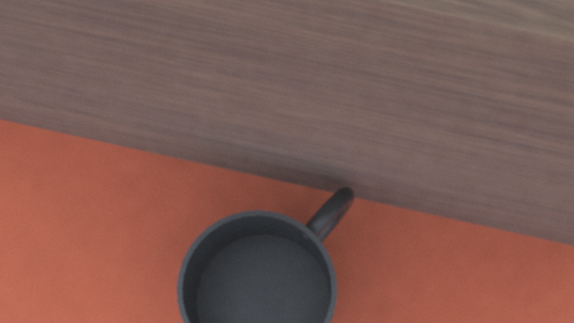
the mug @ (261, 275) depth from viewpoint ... 763 mm.
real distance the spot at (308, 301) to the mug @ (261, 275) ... 32 mm.
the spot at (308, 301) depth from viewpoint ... 759 mm.
